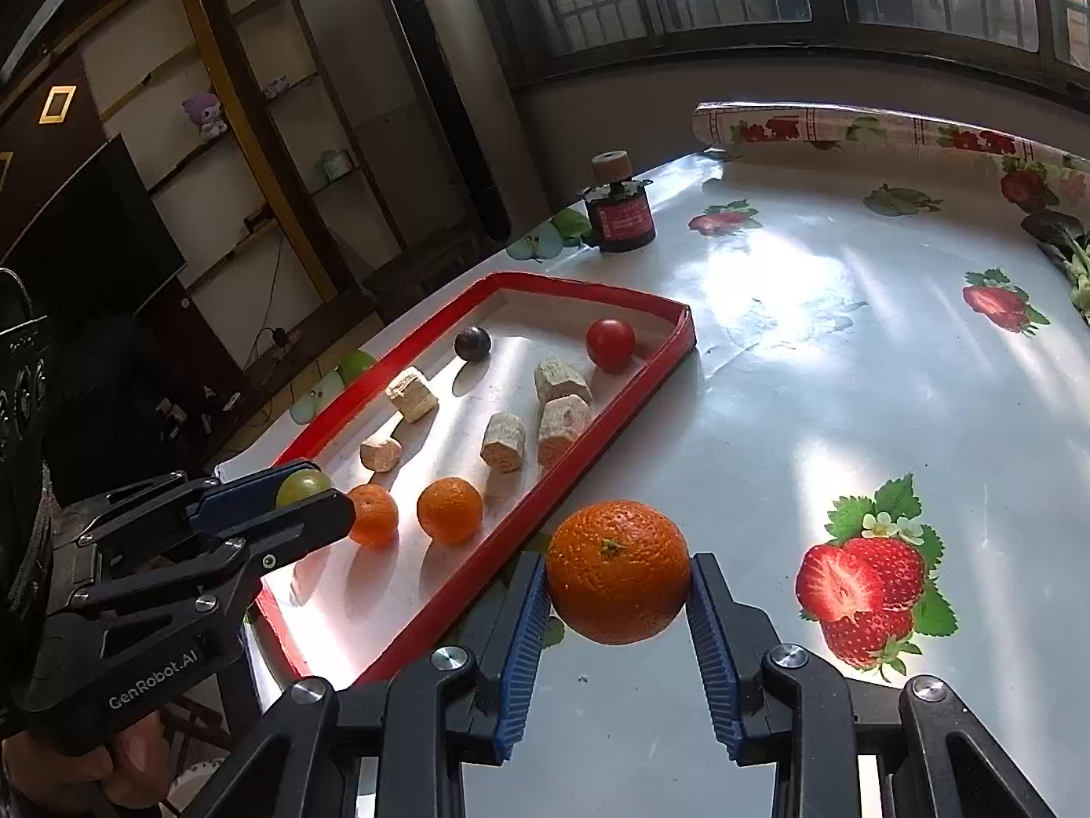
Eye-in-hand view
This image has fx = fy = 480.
<question>The red-rimmed white tray at (351, 611): which way does the orange at (617, 561) have to move to get there, right or left?
(A) left (B) right</question>
<answer>A</answer>
<question>If the gripper picked up the white tower air conditioner, would it bring it closer to the camera or farther from the camera to place it at the red-rimmed white tray at (351, 611)?
(A) farther (B) closer</question>
<answer>B</answer>
<question>The white tower air conditioner doesn't move. Which direction in the frame, up or down, does the orange at (617, 561) have to travel to reach it?
(A) up (B) down</question>
<answer>A</answer>
